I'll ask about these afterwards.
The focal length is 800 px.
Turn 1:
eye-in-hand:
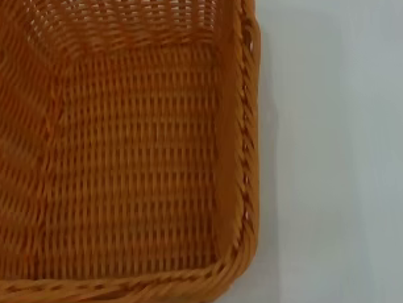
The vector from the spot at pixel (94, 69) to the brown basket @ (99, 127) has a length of 0.06 meters.
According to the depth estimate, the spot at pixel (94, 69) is 0.65 meters from the camera.
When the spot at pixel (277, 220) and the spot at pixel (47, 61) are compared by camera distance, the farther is the spot at pixel (47, 61).
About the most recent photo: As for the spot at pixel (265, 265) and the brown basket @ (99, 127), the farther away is the brown basket @ (99, 127).
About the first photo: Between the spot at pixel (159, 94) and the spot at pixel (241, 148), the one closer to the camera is the spot at pixel (241, 148).
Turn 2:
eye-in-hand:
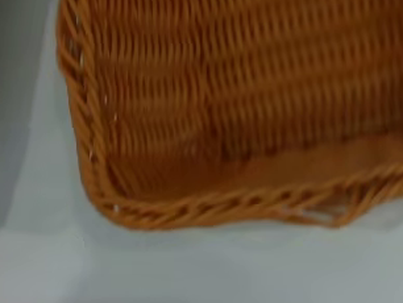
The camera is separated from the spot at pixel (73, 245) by 0.50 meters.
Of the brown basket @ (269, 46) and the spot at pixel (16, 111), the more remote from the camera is the spot at pixel (16, 111).
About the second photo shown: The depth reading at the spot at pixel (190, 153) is 0.44 meters.
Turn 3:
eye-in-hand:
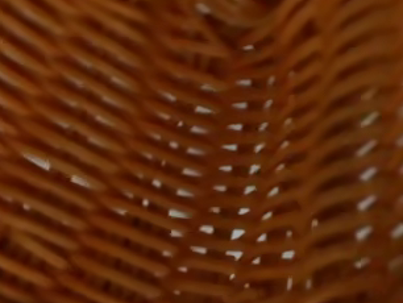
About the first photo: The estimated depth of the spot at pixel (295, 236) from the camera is 0.54 meters.
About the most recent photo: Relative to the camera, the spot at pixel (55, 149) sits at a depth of 0.20 meters.
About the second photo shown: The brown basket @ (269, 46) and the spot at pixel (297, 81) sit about 0.03 meters from each other.
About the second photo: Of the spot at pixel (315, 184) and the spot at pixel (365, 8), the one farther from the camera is the spot at pixel (365, 8).
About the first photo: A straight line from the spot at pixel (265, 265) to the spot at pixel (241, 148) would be 0.10 meters long.
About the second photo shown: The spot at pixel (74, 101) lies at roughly 0.41 meters from the camera.
